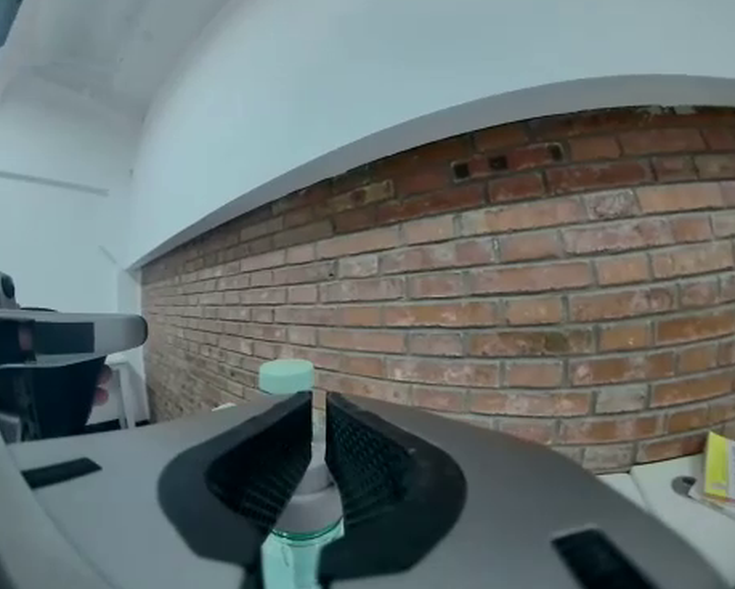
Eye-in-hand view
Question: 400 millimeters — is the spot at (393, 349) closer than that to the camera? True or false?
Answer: False

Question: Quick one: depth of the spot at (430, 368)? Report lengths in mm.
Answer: 500 millimeters

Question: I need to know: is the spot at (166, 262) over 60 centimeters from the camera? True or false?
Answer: True

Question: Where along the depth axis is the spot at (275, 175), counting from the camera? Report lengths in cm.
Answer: 50.9 centimeters

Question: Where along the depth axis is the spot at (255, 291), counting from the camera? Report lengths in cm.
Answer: 74.7 centimeters

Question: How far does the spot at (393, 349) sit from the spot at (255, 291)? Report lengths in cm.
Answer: 49.3 centimeters

